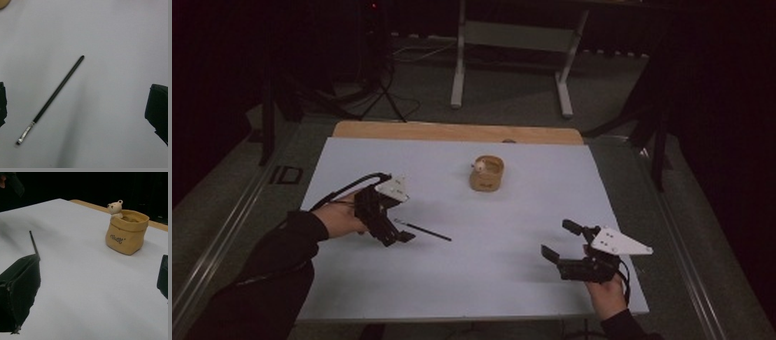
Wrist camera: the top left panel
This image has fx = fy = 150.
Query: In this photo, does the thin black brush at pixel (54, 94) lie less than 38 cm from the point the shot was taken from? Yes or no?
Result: Yes
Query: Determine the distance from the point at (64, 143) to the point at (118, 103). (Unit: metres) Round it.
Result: 0.09 m
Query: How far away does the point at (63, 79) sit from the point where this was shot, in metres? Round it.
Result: 0.21 m
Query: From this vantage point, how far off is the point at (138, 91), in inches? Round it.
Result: 9 in
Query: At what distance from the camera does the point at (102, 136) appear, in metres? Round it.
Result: 0.19 m
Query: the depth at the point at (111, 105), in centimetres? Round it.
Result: 21 cm
